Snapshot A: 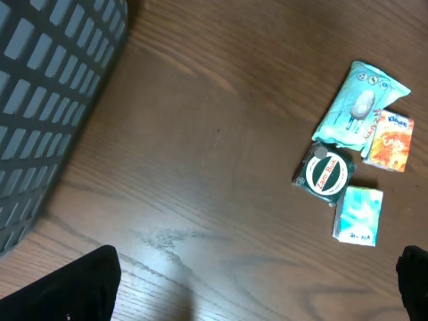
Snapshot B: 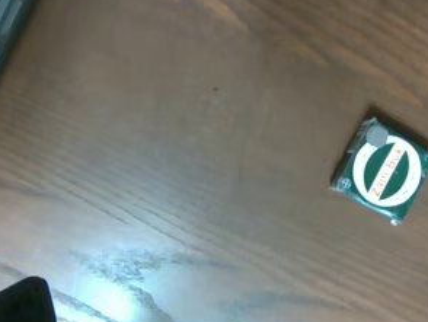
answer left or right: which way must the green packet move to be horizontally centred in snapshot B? left
